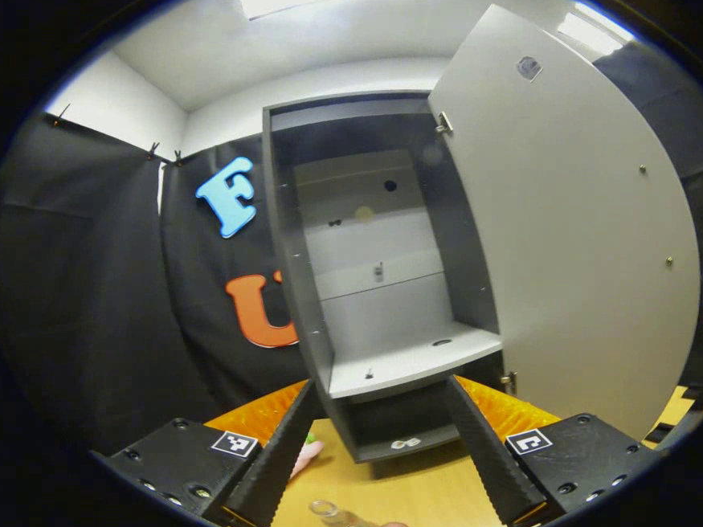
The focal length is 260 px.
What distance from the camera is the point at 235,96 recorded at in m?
1.327

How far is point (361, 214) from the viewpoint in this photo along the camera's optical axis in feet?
2.291

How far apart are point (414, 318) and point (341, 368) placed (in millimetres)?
269

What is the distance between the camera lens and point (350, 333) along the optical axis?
0.664m

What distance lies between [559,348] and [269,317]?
82.7 cm

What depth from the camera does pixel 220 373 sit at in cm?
82.0

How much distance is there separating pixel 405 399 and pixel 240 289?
2.235 feet

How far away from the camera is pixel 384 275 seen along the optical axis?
68.3 cm

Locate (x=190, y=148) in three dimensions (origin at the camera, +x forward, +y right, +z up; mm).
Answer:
(1192, -1006, 787)

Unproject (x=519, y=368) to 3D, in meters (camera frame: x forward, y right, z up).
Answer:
(0.356, 0.297, -0.217)

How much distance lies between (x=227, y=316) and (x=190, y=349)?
0.248 metres

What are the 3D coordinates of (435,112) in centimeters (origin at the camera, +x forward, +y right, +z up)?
(46.0, 17.4, 38.5)

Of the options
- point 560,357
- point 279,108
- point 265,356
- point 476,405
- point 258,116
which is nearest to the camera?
point 476,405

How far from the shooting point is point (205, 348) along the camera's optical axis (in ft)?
2.725

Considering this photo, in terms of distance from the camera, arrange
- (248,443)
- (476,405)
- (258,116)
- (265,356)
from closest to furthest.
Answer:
(248,443) → (476,405) → (265,356) → (258,116)

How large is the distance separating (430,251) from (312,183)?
1.319ft

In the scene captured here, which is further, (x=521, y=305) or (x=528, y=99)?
(x=521, y=305)

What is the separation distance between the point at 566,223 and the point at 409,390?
25.18 inches

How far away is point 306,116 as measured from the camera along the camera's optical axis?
46.7 centimetres

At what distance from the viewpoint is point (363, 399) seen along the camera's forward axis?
2.089 ft

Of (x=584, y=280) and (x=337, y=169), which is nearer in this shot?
(x=584, y=280)

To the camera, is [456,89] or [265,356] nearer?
[456,89]

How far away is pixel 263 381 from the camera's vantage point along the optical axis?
821mm
